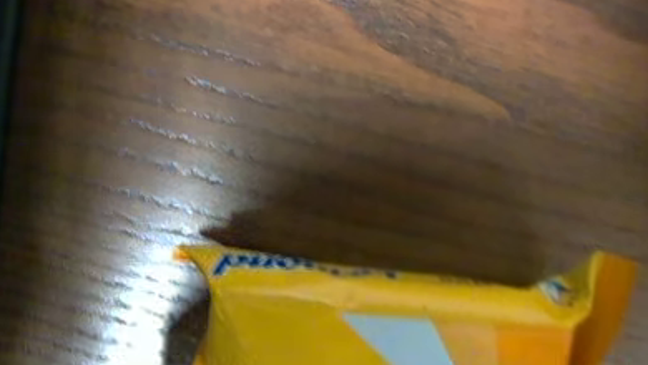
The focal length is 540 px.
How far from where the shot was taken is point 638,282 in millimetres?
101

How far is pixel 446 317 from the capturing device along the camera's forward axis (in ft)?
0.27

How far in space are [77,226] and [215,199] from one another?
0.03 metres

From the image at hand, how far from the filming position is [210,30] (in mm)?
103

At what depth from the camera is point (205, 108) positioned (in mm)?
104

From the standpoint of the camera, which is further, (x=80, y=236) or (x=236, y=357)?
(x=80, y=236)

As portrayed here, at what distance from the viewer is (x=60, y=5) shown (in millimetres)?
105

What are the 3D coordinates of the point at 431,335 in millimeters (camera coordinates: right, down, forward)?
(17, 24, 82)

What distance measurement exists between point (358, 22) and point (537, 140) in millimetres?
40

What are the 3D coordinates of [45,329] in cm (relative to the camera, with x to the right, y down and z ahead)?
(-5.6, 3.0, 11.0)

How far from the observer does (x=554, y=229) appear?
0.332 feet

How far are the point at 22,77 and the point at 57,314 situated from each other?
0.05 metres

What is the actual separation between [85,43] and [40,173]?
26 millimetres

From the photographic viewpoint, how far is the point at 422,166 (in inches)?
4.02

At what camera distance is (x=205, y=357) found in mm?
90

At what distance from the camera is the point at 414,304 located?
0.272 feet

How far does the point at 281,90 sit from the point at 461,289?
0.160 feet

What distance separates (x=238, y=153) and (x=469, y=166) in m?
0.04

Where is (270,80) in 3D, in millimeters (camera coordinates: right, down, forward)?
(-10, -19, 103)

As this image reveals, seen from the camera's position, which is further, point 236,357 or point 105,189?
point 105,189
